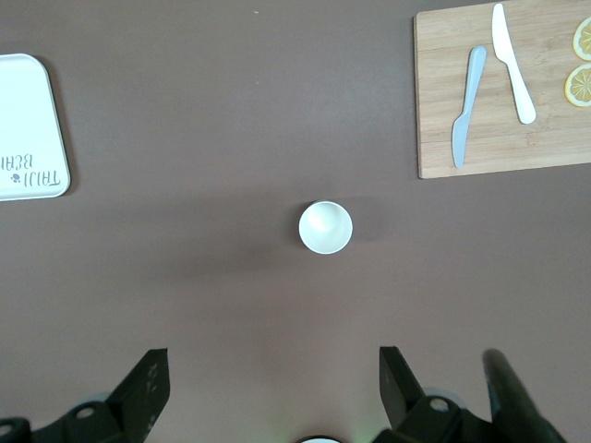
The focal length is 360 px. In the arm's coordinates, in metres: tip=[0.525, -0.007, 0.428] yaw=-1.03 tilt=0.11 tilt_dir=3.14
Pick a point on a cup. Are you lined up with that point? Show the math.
Cup: pixel (325, 223)
Spot straight below the gripper: (303, 203)
Gap right in the image ≈ 0.034 m
Gap up in the image ≈ -0.026 m
Image right, in the arm's axes = (cos(yaw), sin(yaw)) = (cos(-1.03), sin(-1.03)) = (0.515, -0.857)
Image up, in the arm's axes = (-sin(yaw), cos(yaw)) = (0.857, 0.515)
Move = gap right × image right + gap up × image up = 0.034 × (0.515, -0.857) + (-0.026) × (0.857, 0.515) = (-0.005, -0.043) m
New position = tip + move = (0.525, -0.007) + (-0.005, -0.043) = (0.520, -0.050) m
Length of the move = √((-0.005)² + (-0.043)²) = 0.043 m
Lined up (within 0.02 m)? 0.043 ≥ 0.02, so no
